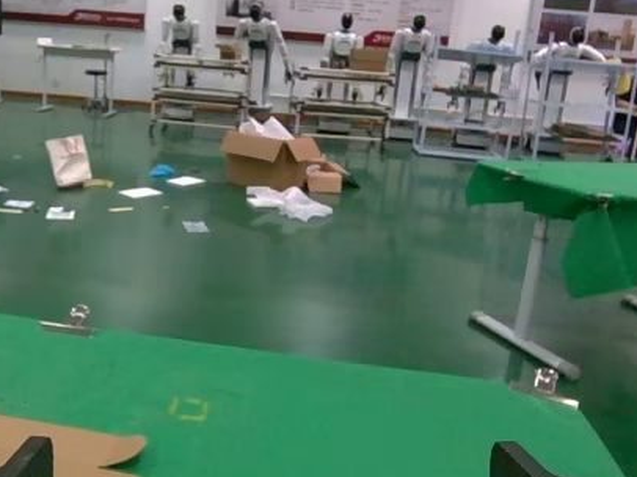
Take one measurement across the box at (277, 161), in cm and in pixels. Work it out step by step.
True size ≈ 61.5 cm
Edges: (227, 158), (308, 164)
Size in pixels = √((308 - 227)² + (164 - 158)²) = 81 px
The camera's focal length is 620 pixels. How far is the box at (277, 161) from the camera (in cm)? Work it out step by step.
Depth = focal length × true size / size in pixels = 620 × 61.5 / 81 = 470.7 cm
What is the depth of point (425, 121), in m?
6.231
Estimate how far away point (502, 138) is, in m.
6.170
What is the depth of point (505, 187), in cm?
200.8
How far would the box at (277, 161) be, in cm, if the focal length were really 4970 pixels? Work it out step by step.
Depth = focal length × true size / size in pixels = 4970 × 61.5 / 81 = 3773.5 cm
